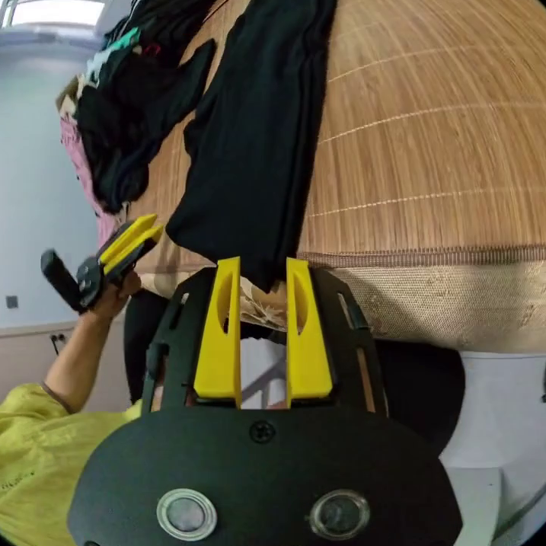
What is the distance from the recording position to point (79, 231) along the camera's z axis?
1.479 metres

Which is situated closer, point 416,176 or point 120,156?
point 416,176

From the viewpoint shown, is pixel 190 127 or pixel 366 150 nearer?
pixel 366 150

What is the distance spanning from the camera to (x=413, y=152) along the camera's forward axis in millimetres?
135

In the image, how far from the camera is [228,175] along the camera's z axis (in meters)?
0.260

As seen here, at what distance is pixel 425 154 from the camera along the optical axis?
0.129 metres

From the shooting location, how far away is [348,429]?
0.147 ft

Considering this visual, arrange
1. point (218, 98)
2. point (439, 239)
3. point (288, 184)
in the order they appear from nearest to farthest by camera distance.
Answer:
point (439, 239)
point (288, 184)
point (218, 98)

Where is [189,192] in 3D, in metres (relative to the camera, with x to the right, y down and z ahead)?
(-0.132, -0.128, 0.306)

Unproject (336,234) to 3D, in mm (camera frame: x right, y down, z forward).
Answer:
(59, -36, 188)

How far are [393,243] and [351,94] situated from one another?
15.8 centimetres

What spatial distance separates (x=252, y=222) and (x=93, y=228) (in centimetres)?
217.3

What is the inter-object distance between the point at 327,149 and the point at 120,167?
0.744 m

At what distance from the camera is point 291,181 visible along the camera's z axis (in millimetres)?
202

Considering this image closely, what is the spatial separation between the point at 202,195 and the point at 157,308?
1.315 ft

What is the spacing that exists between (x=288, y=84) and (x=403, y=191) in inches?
7.27

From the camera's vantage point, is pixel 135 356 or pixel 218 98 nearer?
pixel 218 98

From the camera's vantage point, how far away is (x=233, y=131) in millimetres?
255

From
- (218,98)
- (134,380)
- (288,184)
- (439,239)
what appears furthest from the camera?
(134,380)

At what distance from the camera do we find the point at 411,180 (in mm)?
140

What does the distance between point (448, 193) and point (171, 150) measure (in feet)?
1.832

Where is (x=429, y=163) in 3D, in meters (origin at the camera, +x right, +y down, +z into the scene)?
(0.125, -0.086, 0.128)

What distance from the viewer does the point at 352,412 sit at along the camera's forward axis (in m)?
0.049
